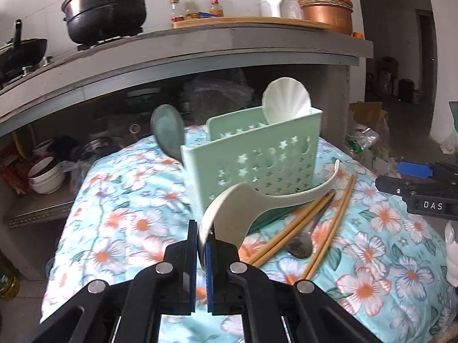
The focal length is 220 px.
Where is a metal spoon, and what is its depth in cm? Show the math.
Pixel: (167, 123)
Opposite edges: (166, 104), (169, 156)
Apparent size = √((169 - 166)² + (156 - 104)²) = 52 px
Physical size ≈ 5.6 cm
Distance from the camera = focal length · physical size / apparent size = 220 · 5.6 / 52 = 23.7 cm
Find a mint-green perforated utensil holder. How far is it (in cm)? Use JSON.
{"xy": [245, 149], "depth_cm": 21.3}
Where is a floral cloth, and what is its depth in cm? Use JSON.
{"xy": [128, 220], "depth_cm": 30.3}
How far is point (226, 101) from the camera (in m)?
0.676
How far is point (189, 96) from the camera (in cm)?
68.8
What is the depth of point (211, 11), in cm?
82.2
